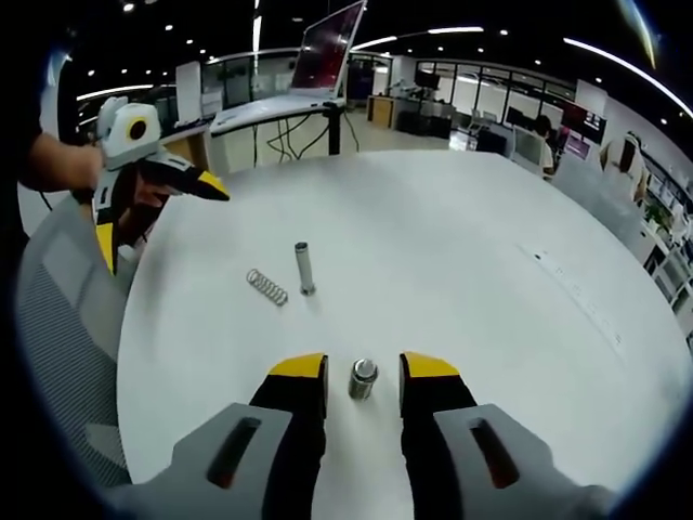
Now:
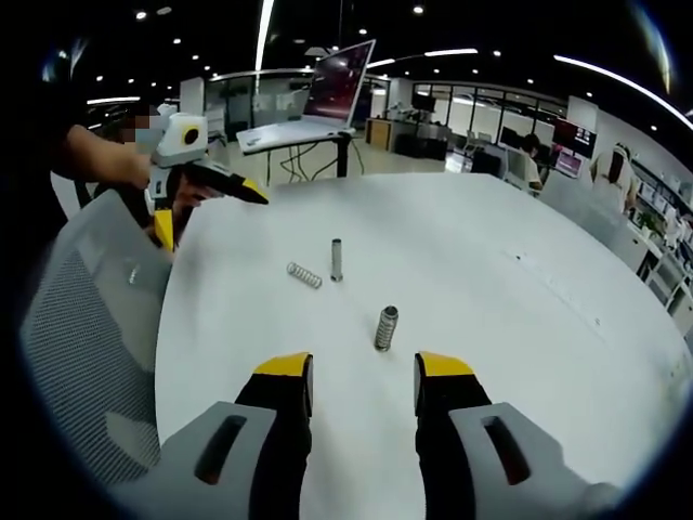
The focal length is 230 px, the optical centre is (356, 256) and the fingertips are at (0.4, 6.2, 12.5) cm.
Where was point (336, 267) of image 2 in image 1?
[305, 277]
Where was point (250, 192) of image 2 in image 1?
[208, 187]
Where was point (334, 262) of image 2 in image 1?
[301, 272]
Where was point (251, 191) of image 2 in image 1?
[209, 186]
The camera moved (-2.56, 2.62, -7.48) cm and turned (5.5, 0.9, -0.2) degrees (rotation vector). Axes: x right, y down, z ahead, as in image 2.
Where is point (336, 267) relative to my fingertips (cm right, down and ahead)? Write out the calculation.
Same point in image 1: (305, 277)
Lens distortion: small
With the camera's turn undone = (305, 277) rotated by (-5.5, -0.9, 0.2) degrees = (300, 299)
Shift in x = 300 - 336 = -36 px
Pixels from centre = 300 - 356 = -56 px
Depth = (focal length * move right - pixels from centre * move ahead) / shift = (230 * (-2.56) - (-56) * (-7.48)) / (-36) = (-588.8 - 418.88) / (-36) = -1007.68 / (-36) = 28.0 cm
Right of the camera ≈ -2.5 cm
Down from the camera ≈ 1.2 cm
Offset = (right, down, depth) - fingertips = (-2.5, 1.2, 28.0) - (0.4, 6.2, 12.5) = (-2.9, -5.0, 15.5) cm
Is that point where the fingertips would close? no
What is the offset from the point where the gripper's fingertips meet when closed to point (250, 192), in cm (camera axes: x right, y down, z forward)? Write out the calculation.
Same point in image 1: (208, 187)
Lens distortion: too large to triangulate
Depth by eye ≈ 27.8 cm
Right of the camera ≈ -14.2 cm
Down from the camera ≈ -8.7 cm
Offset = (right, down, depth) - fingertips = (-14.2, -8.7, 27.8) - (0.4, 6.2, 12.5) = (-14.6, -14.9, 15.3) cm
Is that point where the fingertips would close? no
